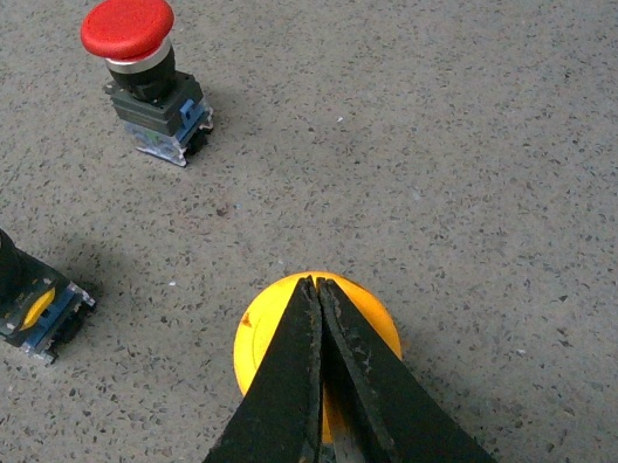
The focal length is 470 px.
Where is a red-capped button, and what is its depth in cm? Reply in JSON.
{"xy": [126, 27], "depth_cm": 18.3}
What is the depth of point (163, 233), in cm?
21.7
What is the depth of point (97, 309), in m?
0.197
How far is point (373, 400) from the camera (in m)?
0.065
